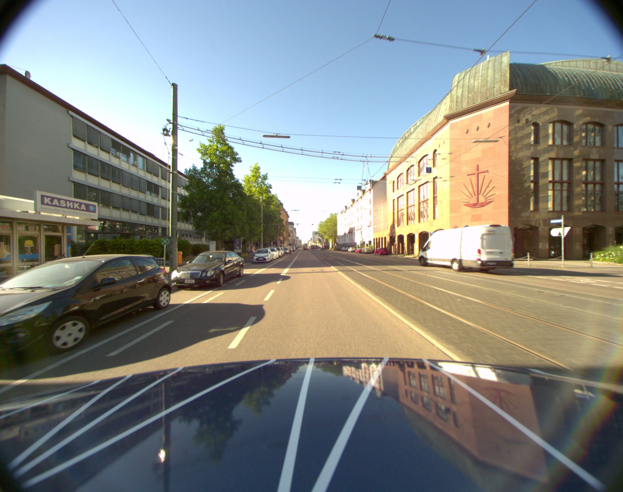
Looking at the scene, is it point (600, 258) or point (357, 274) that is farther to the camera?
point (600, 258)

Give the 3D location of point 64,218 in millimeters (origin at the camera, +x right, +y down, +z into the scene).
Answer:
(-13638, -1638, 12013)

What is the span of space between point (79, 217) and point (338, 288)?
590 inches

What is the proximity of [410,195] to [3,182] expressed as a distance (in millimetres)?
44149

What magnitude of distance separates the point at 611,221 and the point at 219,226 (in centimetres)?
4027

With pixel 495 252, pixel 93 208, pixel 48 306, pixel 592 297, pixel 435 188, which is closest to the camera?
pixel 48 306

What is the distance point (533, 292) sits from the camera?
24.3ft

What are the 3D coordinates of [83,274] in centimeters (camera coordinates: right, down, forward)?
(-433, 50, 413)

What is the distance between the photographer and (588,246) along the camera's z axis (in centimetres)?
2606

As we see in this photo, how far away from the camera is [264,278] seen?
11.8m

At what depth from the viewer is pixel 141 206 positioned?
31.2 m

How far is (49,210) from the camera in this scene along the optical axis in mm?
10872

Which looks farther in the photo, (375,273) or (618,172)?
(618,172)

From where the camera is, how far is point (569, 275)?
12703 mm

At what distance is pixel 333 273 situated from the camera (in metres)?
13.1

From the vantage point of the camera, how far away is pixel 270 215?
41.0 meters

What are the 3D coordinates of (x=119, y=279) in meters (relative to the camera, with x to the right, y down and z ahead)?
(-4.00, 0.63, 4.52)

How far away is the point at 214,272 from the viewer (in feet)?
28.5

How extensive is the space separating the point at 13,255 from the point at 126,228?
834 inches

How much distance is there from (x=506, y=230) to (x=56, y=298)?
15518 millimetres

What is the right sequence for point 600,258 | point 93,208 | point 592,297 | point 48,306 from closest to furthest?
point 48,306 → point 592,297 → point 93,208 → point 600,258

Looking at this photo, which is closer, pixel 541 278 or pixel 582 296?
pixel 582 296

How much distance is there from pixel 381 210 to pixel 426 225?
2437 centimetres
